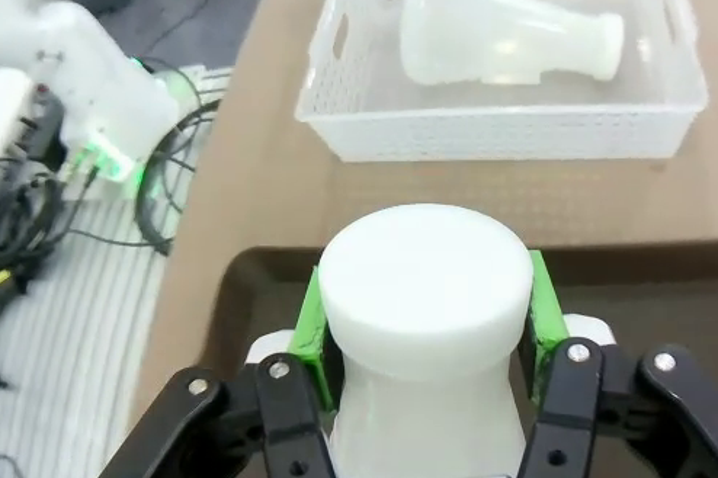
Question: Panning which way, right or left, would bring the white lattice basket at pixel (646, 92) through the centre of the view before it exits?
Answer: right

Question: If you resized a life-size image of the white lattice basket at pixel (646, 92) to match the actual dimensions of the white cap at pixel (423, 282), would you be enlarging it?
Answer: no

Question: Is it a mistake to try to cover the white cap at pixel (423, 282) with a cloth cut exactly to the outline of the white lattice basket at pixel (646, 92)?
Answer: no

